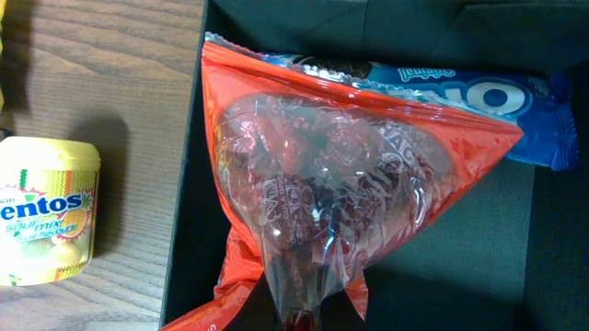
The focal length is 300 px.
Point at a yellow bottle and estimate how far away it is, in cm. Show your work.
Location: (50, 166)
Opposite edges: (50, 139), (50, 281)
Apparent size = 281 - 139 = 142 px
Real size ~ 9.1 cm
Depth = focal length * real size / apparent size = 300 * 9.1 / 142 = 19.2 cm
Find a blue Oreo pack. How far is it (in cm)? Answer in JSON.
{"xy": [526, 100], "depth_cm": 15.6}
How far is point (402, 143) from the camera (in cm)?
8.6
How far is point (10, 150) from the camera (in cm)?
18.2
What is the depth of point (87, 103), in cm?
23.9
